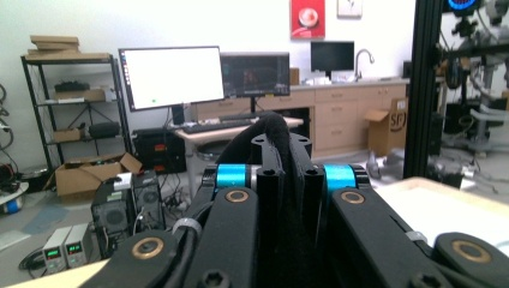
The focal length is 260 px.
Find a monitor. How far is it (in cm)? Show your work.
Pixel: (172, 75)
Edge pixels: (123, 80), (220, 69)
Span in pixels = sqrt((220 - 123)^2 + (80 - 69)^2) = 98 px
Actual span: about 60.5 cm
Depth = focal length * actual span / span in pixels = 260 * 60.5 / 98 = 160.5 cm
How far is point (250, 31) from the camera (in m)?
3.133
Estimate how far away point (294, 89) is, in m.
2.831
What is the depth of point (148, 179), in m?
1.686
